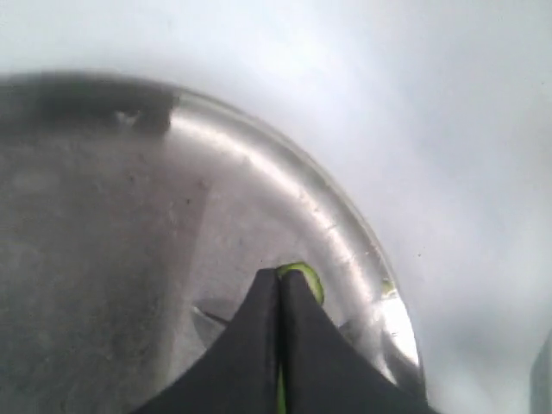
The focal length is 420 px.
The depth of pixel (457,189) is 280 millimeters.
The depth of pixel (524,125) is 354 millimeters.
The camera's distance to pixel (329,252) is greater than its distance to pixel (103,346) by 57 millimeters.
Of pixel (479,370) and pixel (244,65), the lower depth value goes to pixel (244,65).
